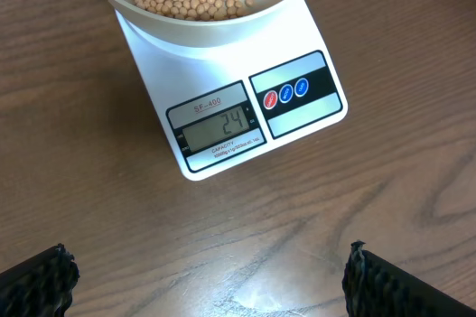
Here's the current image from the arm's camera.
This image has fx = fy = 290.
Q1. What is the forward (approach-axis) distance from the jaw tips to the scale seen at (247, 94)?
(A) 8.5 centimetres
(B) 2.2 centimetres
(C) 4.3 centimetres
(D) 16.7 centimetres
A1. (D) 16.7 centimetres

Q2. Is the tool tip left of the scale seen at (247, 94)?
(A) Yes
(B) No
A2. (A) Yes

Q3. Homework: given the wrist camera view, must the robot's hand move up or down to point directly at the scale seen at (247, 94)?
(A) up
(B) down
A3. (A) up

